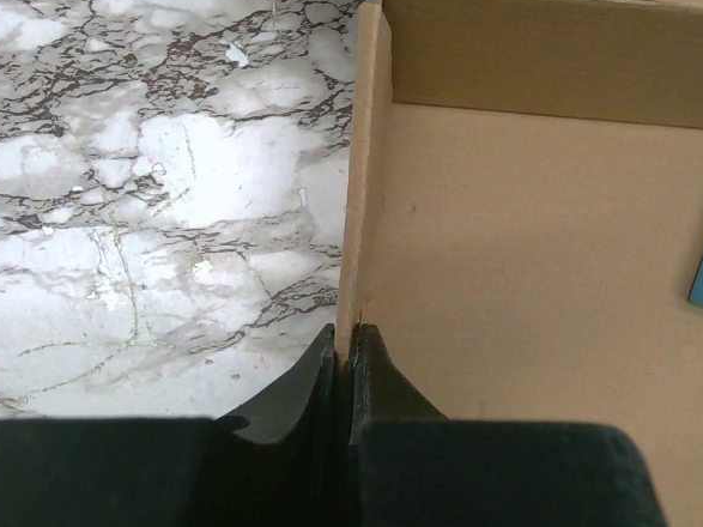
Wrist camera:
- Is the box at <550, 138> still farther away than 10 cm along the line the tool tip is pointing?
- Nope.
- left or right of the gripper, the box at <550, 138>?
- Pretty sure it's right.
